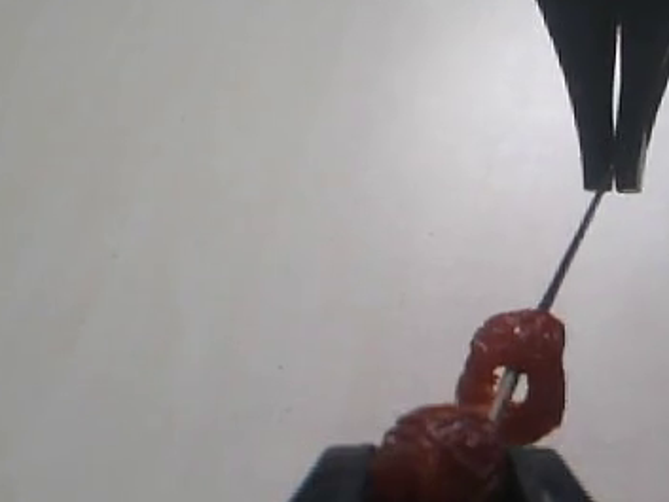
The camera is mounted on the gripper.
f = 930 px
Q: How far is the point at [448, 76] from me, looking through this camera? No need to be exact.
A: 54 centimeters
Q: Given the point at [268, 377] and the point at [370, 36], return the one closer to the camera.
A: the point at [268, 377]
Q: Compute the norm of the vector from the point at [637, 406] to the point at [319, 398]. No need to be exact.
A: 13 centimeters
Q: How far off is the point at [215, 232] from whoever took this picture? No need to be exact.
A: 48 centimeters
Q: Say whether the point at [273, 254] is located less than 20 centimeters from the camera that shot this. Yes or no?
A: no
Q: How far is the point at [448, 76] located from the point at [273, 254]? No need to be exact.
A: 17 centimeters
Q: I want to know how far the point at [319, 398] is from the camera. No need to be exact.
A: 40 centimeters
